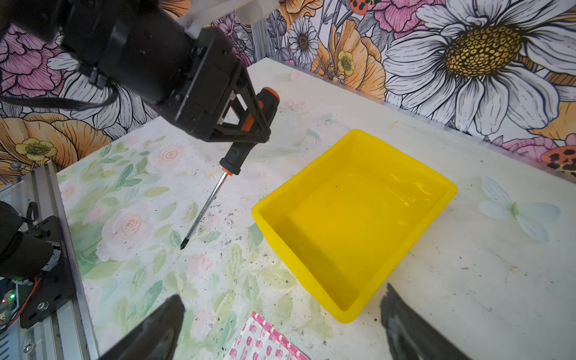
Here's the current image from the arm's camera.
The remaining forward travel before the fingers are even with the bright yellow plastic bin seen at (346, 216) is 22.7 cm.
Ignoring sideways offset, the orange-and-black handle seen at (268, 99) is ahead of the fingertips along the approach axis by 16.8 cm.
For a straight-on approach to the orange-and-black handle seen at (268, 99), shift the end effector 1.2 cm to the left and 7.1 cm up.
The lateral move that lines the hand up with the bright yellow plastic bin seen at (346, 216) is 11.4 cm to the right.
